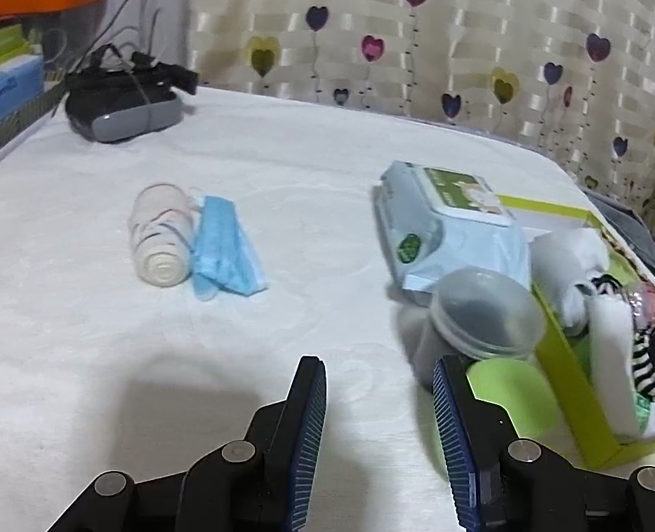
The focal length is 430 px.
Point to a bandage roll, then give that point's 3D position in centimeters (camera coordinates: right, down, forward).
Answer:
(161, 243), at (-10.9, -1.4, 26.8)

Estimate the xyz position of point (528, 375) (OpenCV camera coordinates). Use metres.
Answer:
(0.100, 0.056, 0.197)

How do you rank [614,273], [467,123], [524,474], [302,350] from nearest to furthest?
[524,474] → [302,350] → [614,273] → [467,123]

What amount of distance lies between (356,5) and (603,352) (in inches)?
26.48

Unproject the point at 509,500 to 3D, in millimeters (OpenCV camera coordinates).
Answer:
(32, 44, 66)

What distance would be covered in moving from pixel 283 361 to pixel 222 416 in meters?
0.05

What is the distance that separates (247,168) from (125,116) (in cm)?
15.8

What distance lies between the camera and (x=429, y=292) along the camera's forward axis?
0.28m

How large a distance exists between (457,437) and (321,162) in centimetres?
41.0

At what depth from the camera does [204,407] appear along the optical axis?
22.4cm

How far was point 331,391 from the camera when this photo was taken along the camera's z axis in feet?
0.80

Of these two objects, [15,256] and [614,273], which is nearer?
[15,256]

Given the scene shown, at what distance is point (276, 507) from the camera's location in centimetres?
7.0

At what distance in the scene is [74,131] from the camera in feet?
1.48

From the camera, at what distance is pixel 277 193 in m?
0.40

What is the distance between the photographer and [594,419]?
8.45 inches

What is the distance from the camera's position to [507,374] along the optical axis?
0.20 meters

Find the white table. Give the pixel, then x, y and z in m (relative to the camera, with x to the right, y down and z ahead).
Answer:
[27,412], at (-0.174, 0.083, 0.193)

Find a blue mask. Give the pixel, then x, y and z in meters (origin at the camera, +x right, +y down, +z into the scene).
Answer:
(225,257), at (-0.067, -0.005, 0.278)

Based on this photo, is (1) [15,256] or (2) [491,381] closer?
(2) [491,381]
